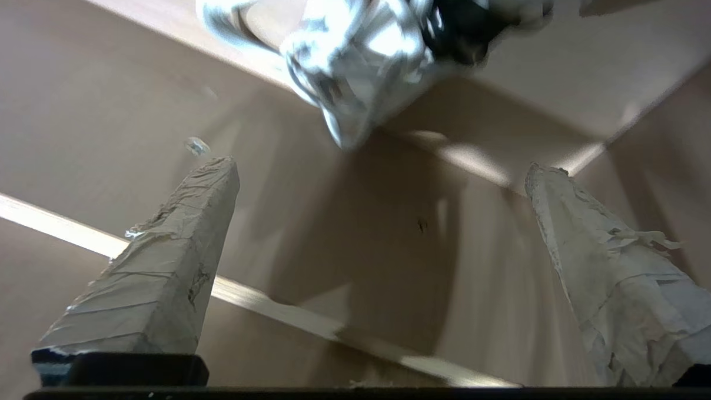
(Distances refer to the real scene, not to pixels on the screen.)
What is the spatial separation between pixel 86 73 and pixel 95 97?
0.01 metres

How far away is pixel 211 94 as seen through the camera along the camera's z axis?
198mm

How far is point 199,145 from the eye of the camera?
179 millimetres

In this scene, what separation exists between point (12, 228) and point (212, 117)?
0.306ft

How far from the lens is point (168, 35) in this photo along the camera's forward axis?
0.686 feet

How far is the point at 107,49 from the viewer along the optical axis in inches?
7.54

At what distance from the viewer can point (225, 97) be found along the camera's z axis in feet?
0.66

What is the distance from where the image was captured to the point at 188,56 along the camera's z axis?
0.676ft

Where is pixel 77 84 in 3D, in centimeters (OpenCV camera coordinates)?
(-13.7, -5.7, 18.2)

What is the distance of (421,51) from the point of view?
0.12 metres

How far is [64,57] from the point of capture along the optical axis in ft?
0.60

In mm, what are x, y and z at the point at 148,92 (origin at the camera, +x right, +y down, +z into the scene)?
(-104, -54, 187)

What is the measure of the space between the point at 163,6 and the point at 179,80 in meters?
0.04

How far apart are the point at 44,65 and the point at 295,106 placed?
126mm

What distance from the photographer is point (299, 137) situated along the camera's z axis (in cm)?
22.3

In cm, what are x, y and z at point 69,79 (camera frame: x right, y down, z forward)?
(-14.1, -6.0, 18.2)
